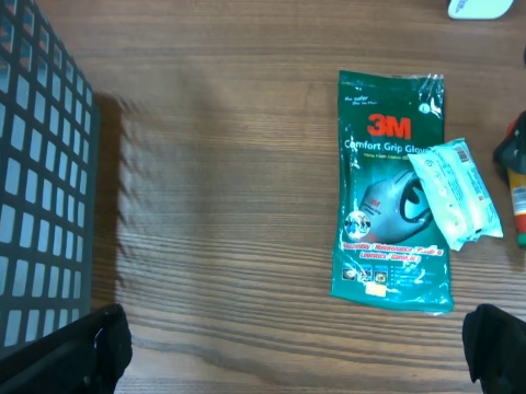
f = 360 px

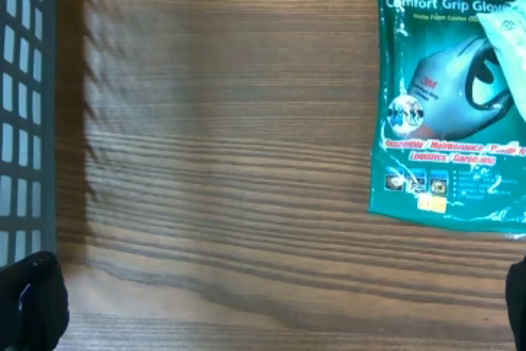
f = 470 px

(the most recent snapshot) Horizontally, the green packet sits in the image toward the right.
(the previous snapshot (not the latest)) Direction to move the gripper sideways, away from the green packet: left.
